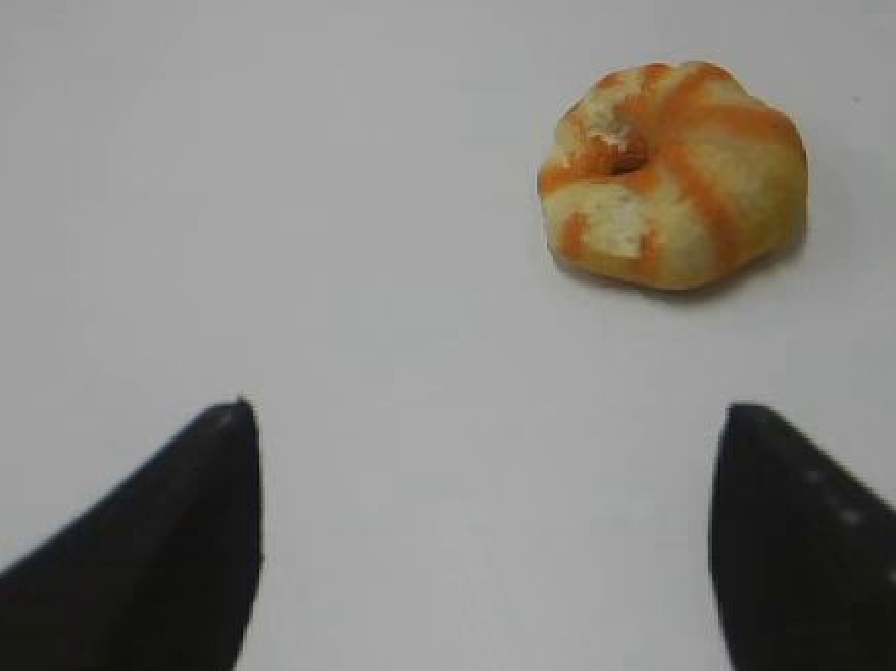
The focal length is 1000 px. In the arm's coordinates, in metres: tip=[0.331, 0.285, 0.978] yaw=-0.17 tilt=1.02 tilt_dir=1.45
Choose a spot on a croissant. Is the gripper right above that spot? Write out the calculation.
Croissant: pixel (676, 176)
Where the gripper would land: below the image
Error right in the image ≈ 0.059 m
Error up in the image ≈ 0.166 m
Image right, in the arm's axes = (cos(yaw), sin(yaw)) = (cos(-0.17), sin(-0.17)) = (0.986, -0.169)
Image up, in the arm's axes = (-sin(yaw), cos(yaw)) = (0.169, 0.986)
Move = error right * image right + error up * image up = 0.059 * (0.986, -0.169) + 0.166 * (0.169, 0.986) = (0.086, 0.154) m
Target = tip + move = (0.331, 0.285) + (0.086, 0.154) = (0.417, 0.439) m
Distance to move = sqrt(0.086^2 + 0.154^2) = 0.176 m
Lined up (within 0.02 m)? 0.176 >= 0.02, so no
